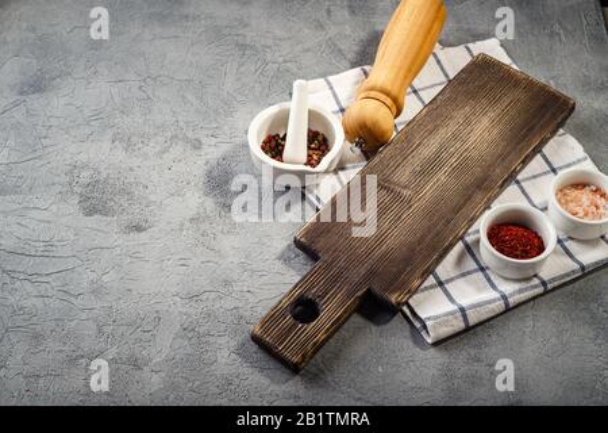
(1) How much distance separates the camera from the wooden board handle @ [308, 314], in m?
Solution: About 1.322 metres.
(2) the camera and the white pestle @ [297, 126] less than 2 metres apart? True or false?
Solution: True.
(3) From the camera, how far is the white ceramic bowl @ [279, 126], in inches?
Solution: About 56.5 inches.
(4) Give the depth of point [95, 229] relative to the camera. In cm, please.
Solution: About 139.4 centimetres.
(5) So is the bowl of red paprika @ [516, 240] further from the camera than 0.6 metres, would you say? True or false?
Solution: True.
